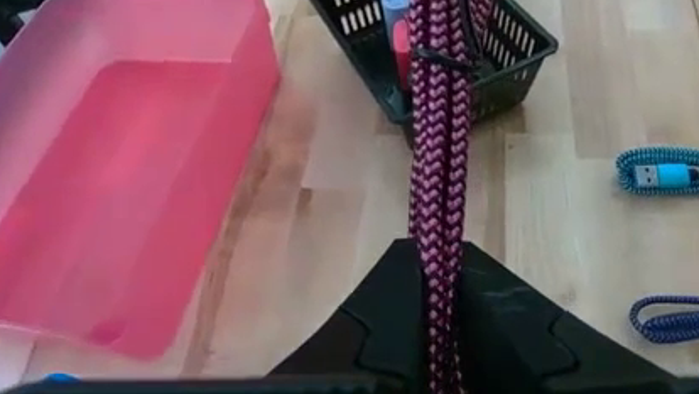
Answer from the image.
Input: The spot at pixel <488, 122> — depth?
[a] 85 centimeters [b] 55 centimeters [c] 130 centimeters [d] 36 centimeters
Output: d
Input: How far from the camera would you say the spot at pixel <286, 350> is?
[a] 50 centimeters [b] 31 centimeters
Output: b
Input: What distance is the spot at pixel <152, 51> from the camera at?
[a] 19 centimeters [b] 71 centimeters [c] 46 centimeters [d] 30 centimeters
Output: c
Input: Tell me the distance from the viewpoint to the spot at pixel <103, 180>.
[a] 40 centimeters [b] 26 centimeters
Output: a
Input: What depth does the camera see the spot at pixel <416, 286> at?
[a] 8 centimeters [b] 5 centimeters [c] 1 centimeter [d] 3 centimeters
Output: a
